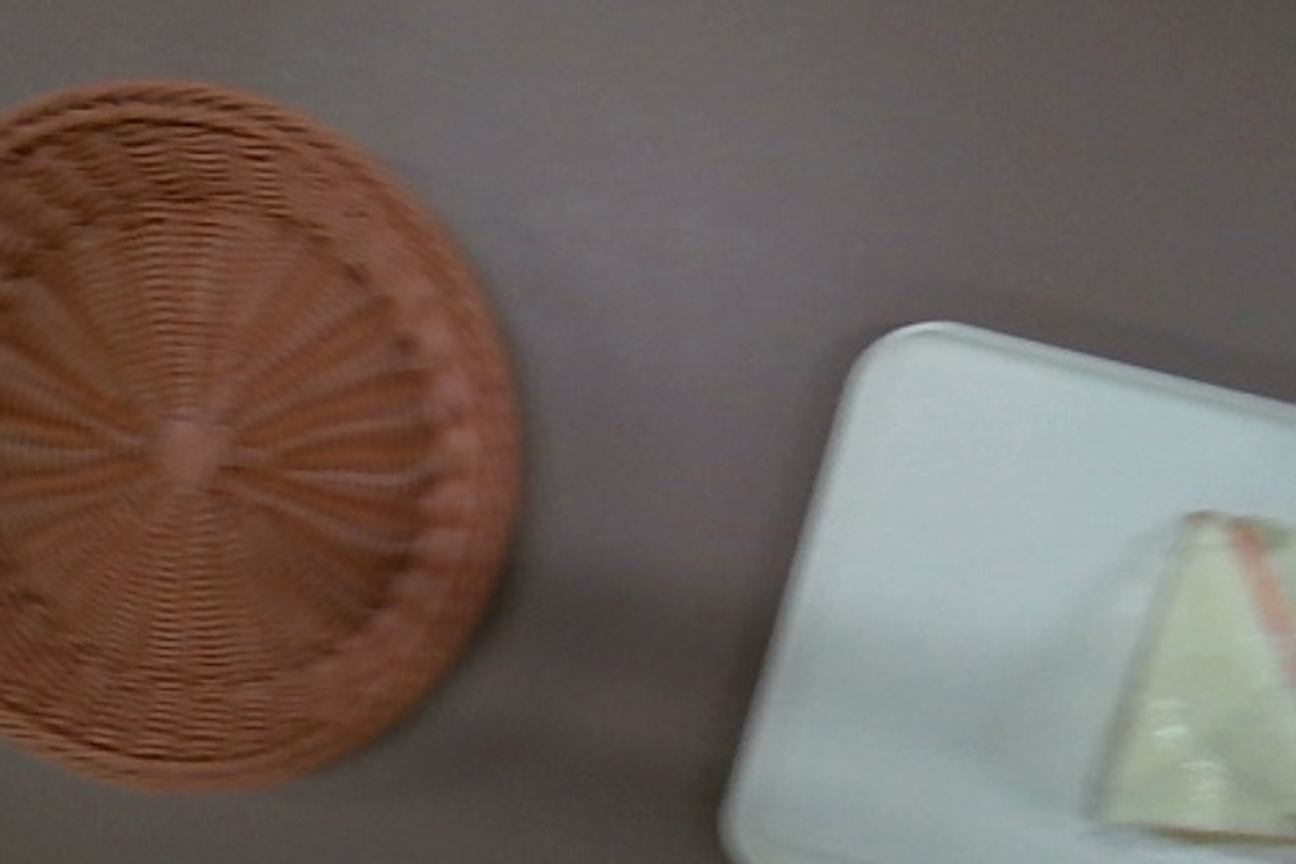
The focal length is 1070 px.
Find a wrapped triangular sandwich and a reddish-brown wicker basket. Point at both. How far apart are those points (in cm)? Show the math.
Wrapped triangular sandwich: pixel (1236, 727), depth ≈ 47.4 cm
Reddish-brown wicker basket: pixel (169, 422), depth ≈ 48.1 cm
Difference in the image plane ≈ 49.9 cm
Depth difference = 48.1 - 47.4 = 0.7 cm
Straight-line distance = √(difference in the image plane² + depth difference²) = √(49.9² + 0.7²) = 49.9 cm
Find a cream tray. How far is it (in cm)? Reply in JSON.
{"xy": [939, 614], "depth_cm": 47.7}
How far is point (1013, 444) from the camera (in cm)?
46.2
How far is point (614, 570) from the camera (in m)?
0.49
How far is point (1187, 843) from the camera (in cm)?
48.7
